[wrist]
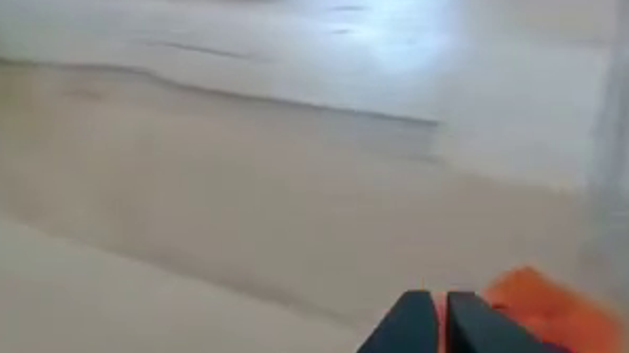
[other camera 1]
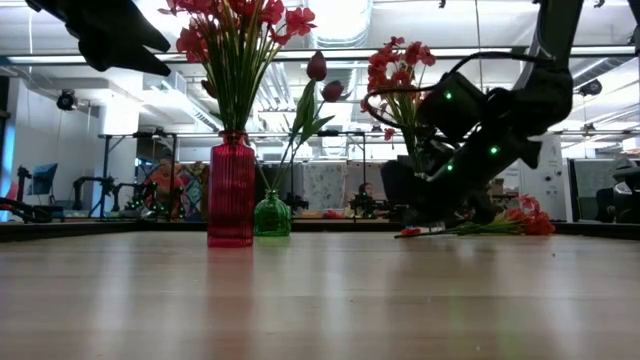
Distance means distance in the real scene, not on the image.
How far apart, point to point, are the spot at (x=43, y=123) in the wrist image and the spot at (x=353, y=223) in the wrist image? 107 mm.
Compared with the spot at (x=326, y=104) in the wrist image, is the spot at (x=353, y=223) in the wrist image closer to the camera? Yes.
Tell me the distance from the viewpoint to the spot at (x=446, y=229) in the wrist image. 144 mm.
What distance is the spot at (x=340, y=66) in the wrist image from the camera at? 188 mm.
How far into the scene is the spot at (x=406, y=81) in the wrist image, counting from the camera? 178 mm.
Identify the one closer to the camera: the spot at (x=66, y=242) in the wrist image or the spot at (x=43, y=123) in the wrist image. The spot at (x=66, y=242) in the wrist image.
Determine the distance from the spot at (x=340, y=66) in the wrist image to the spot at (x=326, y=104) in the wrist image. 14 mm.
